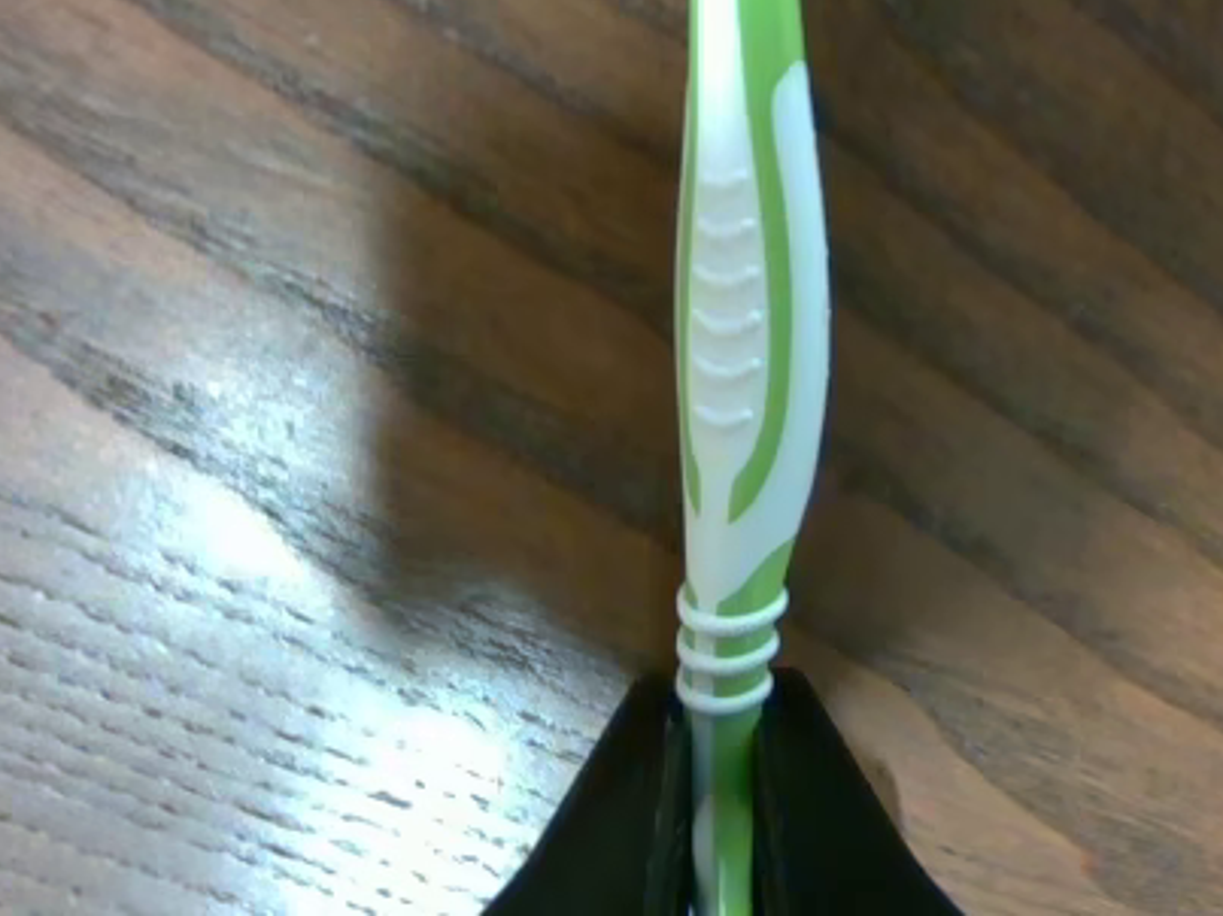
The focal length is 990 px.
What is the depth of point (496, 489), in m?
0.093
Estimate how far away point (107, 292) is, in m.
0.084
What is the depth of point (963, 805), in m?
0.109
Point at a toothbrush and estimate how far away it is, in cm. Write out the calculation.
Position in the image: (748, 174)
Endpoints: (678, 370), (826, 370)
Apparent size = 826 − 678 = 148 px
Physical size ≈ 1.3 cm
Depth = focal length × physical size / apparent size = 990 × 1.3 / 148 = 8.7 cm
